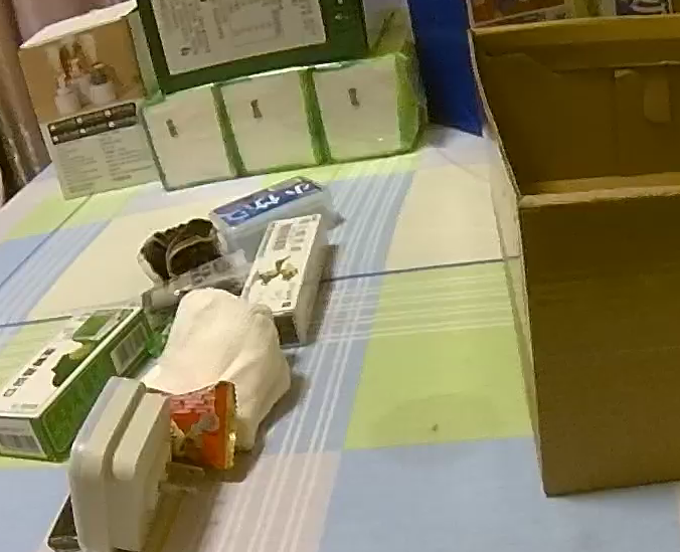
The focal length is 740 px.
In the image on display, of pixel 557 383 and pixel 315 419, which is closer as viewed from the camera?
pixel 557 383

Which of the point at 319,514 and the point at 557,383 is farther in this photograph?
the point at 319,514

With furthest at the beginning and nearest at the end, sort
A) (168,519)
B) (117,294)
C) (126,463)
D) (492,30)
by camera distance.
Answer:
1. (117,294)
2. (492,30)
3. (168,519)
4. (126,463)

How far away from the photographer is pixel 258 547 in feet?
1.004

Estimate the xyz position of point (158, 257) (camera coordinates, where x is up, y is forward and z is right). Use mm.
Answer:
(17, 547, -133)

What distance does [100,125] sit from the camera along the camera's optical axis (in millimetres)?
762

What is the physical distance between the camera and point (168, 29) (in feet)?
2.205

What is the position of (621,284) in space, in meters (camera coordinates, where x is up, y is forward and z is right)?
(-0.001, 0.244, 0.095)

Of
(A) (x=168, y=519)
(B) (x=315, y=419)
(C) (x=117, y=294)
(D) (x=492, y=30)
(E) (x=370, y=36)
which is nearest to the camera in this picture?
(A) (x=168, y=519)

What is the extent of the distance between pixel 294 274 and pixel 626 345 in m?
0.252

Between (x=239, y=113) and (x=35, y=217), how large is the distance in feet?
0.887

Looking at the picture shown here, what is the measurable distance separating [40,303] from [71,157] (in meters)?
0.247

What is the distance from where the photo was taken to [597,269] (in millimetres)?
243

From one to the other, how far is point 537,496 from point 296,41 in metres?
0.494

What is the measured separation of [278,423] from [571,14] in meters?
0.527

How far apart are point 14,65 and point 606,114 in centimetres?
162.3

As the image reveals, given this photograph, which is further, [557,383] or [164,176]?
[164,176]

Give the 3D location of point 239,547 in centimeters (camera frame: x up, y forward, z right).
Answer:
(-11.5, 30.9, -4.5)

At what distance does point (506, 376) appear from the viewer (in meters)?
0.377

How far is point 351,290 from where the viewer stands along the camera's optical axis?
0.494 m

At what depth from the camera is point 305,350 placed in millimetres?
443

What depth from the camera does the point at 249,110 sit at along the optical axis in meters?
0.697

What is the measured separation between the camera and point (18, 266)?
68.4 cm
